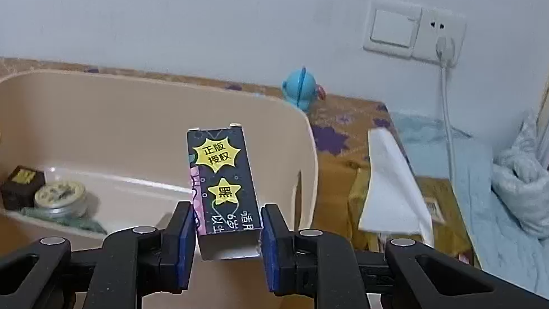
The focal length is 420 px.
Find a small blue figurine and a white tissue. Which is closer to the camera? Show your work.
Small blue figurine: pixel (299, 88), depth ≈ 59.7 cm
White tissue: pixel (393, 207), depth ≈ 34.1 cm
Depths: 34.1 < 59.7
Answer: white tissue
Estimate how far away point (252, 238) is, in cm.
13.6
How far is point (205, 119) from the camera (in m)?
0.40
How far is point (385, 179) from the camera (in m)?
0.37
